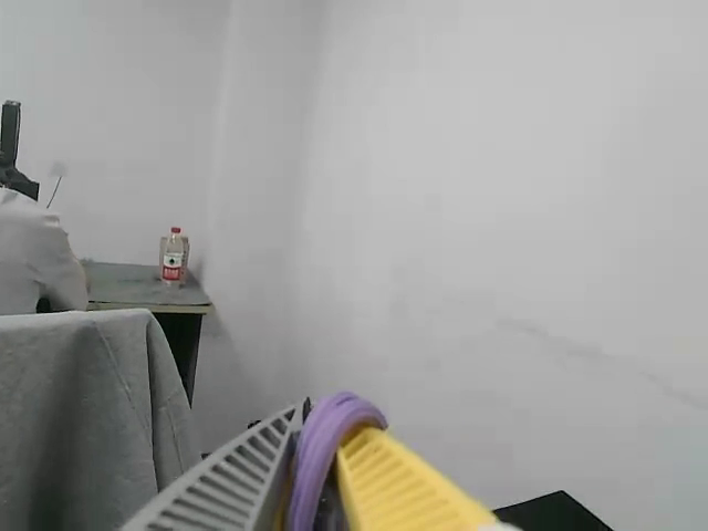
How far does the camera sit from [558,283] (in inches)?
35.62

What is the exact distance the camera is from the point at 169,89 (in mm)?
1888

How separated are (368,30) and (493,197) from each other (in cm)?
74.0

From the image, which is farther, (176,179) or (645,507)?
(176,179)

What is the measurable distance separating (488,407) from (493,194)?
44.4 centimetres

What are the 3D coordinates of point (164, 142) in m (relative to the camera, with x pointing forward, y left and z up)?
(1.928, 0.679, 0.453)

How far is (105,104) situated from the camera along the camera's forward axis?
6.012 feet

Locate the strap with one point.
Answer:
(331,428)

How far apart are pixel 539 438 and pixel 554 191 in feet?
1.483

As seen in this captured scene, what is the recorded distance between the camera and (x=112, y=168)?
188.8 cm

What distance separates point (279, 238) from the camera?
1947 millimetres

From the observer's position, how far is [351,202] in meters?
1.589

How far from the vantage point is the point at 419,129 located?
128.0 centimetres

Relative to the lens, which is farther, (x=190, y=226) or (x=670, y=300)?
(x=190, y=226)

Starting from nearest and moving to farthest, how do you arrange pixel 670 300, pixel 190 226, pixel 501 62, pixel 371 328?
pixel 670 300 < pixel 501 62 < pixel 371 328 < pixel 190 226

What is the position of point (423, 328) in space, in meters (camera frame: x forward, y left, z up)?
(1.255, -0.202, -0.167)

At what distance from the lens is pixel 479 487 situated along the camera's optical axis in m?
1.066

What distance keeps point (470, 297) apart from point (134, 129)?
142.9 cm
